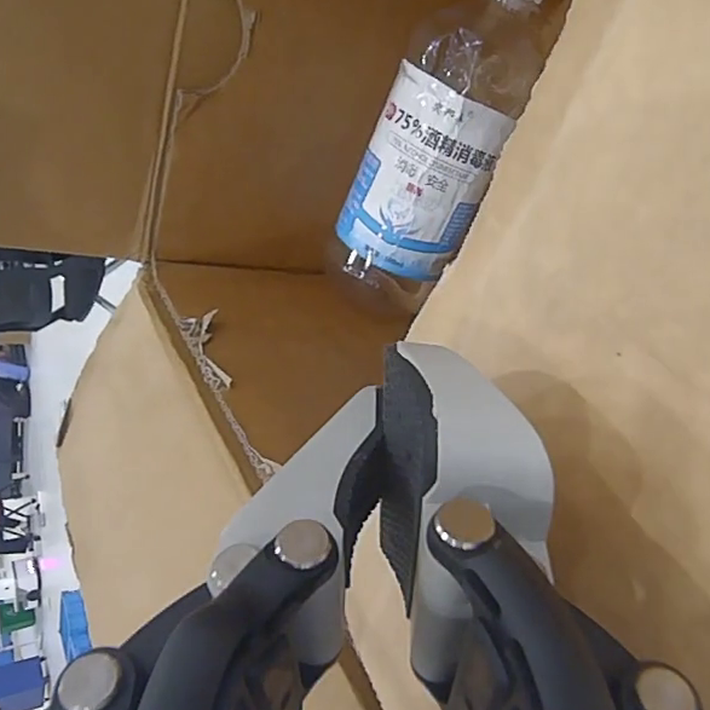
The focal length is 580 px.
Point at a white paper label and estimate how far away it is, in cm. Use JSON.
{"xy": [426, 172], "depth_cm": 26.9}
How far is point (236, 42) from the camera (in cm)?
25.7
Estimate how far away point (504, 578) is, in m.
0.08
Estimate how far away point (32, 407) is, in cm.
391.7
